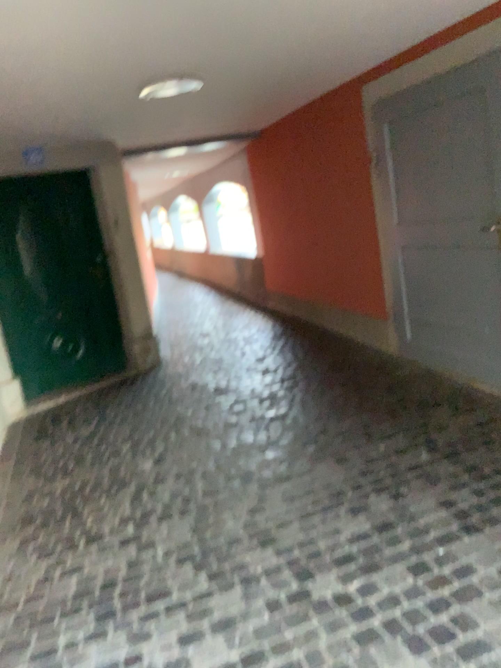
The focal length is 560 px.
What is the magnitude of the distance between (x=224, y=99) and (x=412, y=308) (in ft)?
6.43

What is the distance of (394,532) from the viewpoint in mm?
2287

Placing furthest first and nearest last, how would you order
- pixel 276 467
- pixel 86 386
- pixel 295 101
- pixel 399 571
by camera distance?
pixel 86 386
pixel 295 101
pixel 276 467
pixel 399 571

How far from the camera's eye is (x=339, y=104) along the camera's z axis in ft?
14.3

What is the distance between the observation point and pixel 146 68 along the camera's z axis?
2.77 meters

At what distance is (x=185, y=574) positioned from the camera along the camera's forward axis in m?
2.24

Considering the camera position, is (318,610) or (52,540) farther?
(52,540)

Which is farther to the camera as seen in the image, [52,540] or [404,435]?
[404,435]

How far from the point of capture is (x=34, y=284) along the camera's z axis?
4.79 meters

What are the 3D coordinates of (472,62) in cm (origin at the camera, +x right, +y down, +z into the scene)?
(119, -141, 300)

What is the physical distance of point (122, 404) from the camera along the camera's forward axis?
4445mm

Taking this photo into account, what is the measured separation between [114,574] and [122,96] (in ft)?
8.10

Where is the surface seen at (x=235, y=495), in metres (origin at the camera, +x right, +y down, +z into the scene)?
(-0.07, 0.84, 2.79)

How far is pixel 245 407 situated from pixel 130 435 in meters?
0.81

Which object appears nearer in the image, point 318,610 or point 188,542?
point 318,610

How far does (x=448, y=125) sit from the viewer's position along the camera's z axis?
10.7 feet

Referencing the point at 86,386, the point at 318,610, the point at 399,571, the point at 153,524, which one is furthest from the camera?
the point at 86,386

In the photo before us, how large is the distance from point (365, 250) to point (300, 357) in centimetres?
104

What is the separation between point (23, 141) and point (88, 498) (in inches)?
93.5

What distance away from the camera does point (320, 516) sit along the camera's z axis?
8.14ft

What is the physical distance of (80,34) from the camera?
88.5 inches

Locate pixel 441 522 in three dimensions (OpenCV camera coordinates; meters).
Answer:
(0.79, 0.80, 2.31)

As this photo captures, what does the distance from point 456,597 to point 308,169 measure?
12.6 feet
